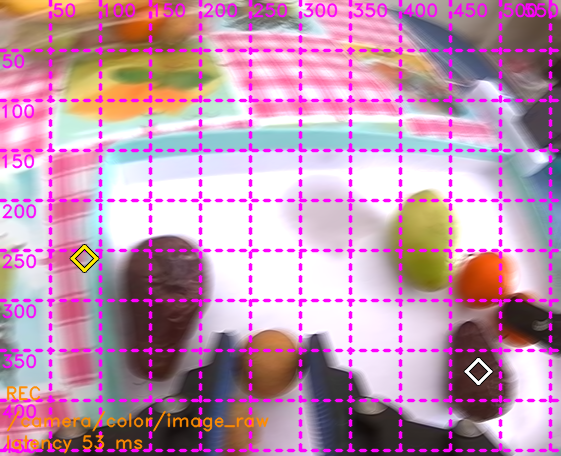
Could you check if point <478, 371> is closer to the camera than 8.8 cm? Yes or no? No
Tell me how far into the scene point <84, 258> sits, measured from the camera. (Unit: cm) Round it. Somewhere near 14 cm.
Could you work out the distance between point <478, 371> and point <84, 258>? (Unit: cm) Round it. Best guess: 20 cm.
